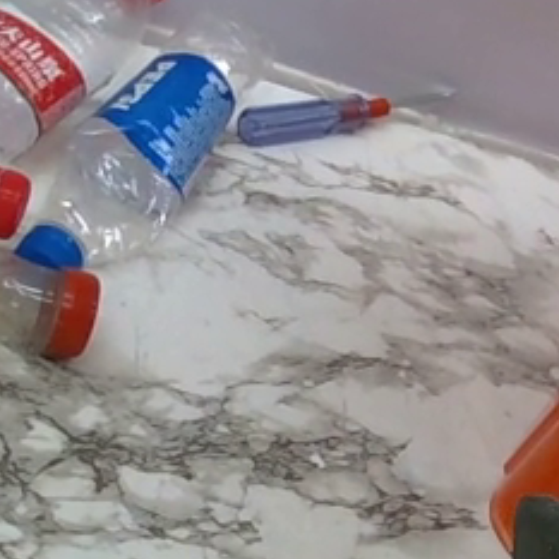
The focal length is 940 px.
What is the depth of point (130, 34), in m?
0.560
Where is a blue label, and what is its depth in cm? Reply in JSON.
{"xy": [173, 111], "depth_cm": 50.6}
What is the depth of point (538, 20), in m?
0.643
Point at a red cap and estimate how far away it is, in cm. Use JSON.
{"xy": [77, 303], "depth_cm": 41.7}
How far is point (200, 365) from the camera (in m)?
0.470
